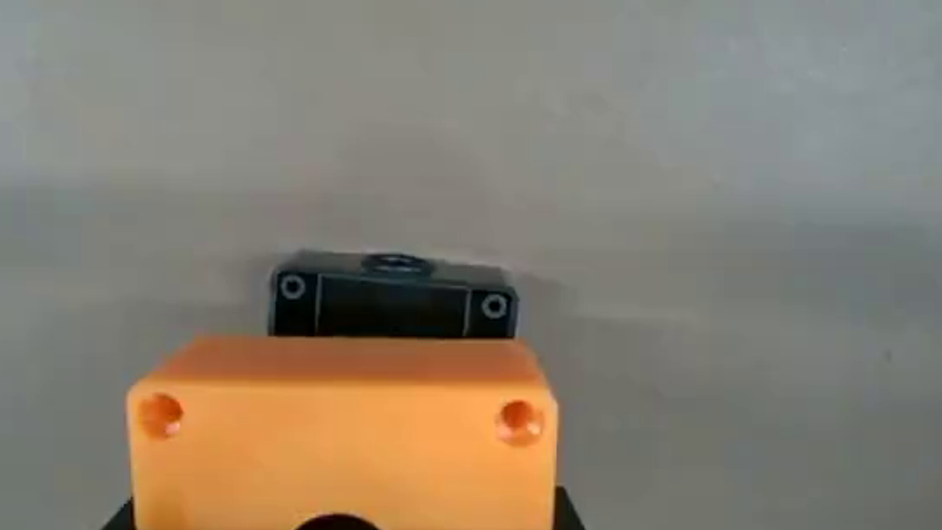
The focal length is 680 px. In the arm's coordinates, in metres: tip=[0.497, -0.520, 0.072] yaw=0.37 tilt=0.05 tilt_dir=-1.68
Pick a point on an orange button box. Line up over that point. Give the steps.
Orange button box: pixel (341, 511)
Spot straight below the gripper: (356, 502)
Error right in the picture ≈ 0.001 m
Error up in the picture ≈ 0.016 m
Picture right, in the arm's axes = (cos(yaw), sin(yaw)) = (cos(0.37), sin(0.37)) = (0.932, 0.362)
Picture up, in the arm's axes = (-sin(yaw), cos(yaw)) = (-0.362, 0.932)
Move = error right × picture right + error up × picture up = 0.001 × (0.932, 0.362) + 0.016 × (-0.362, 0.932) = (-0.005, 0.015) m
Goal = tip + move = (0.497, -0.520) + (-0.005, 0.015) = (0.492, -0.505) m
Length of the move = √((-0.005)² + 0.015²) = 0.016 m
Lined up already (within 0.02 m)? 0.016 < 0.02, so yes
